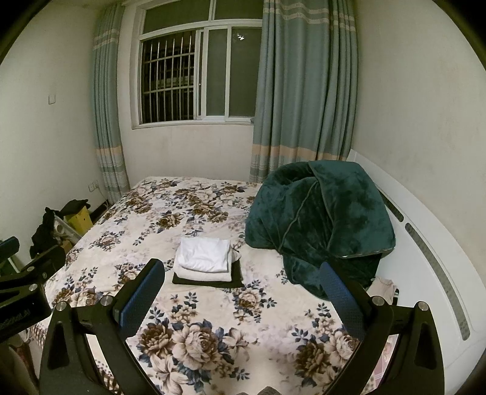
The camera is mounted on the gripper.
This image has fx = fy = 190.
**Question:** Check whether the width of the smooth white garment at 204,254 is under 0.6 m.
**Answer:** yes

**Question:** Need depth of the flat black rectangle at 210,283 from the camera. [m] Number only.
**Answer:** 0.953

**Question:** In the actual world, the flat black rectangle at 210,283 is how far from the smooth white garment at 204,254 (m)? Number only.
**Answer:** 0.168

